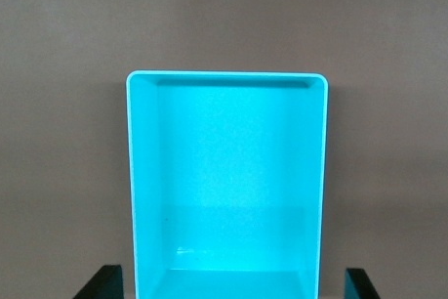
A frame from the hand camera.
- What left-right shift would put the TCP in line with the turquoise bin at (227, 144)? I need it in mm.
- Left: 36 millimeters
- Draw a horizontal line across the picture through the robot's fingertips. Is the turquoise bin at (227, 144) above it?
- Yes
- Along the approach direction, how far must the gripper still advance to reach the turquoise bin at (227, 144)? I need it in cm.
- 40.1 centimeters
